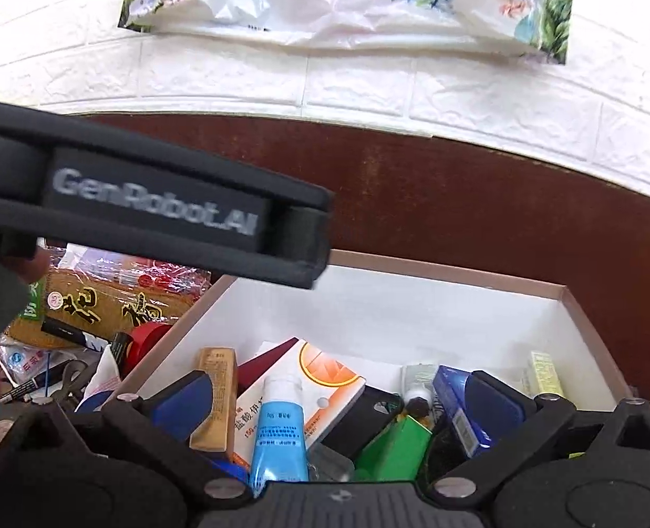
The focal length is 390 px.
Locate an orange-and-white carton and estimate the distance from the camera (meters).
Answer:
(315,375), 0.285 meters

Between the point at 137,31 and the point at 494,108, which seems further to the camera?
the point at 137,31

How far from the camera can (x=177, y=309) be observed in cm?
35.9

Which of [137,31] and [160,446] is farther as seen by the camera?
[137,31]

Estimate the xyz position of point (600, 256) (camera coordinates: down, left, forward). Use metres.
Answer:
(-0.010, -0.273, 0.320)

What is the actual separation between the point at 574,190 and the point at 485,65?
0.147m

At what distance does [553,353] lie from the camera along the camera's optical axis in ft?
1.027

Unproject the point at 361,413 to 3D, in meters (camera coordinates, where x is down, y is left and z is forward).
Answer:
(0.118, -0.029, 0.294)

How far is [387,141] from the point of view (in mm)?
339

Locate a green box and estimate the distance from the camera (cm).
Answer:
(396, 446), 21.9 cm

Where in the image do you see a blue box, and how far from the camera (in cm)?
(454, 402), 25.2 cm

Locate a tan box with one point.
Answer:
(217, 396)

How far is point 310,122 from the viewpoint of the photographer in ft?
1.146

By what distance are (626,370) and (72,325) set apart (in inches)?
23.14

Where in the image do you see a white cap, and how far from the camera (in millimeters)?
[284, 388], 270 millimeters

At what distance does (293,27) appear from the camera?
0.327 m

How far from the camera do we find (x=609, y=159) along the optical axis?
1.062ft

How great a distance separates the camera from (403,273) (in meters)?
0.362

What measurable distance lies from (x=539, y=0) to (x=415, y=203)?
8.99 inches

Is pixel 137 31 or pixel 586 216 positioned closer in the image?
pixel 586 216

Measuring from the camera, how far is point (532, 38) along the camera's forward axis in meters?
0.254

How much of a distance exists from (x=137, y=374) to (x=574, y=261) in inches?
15.00
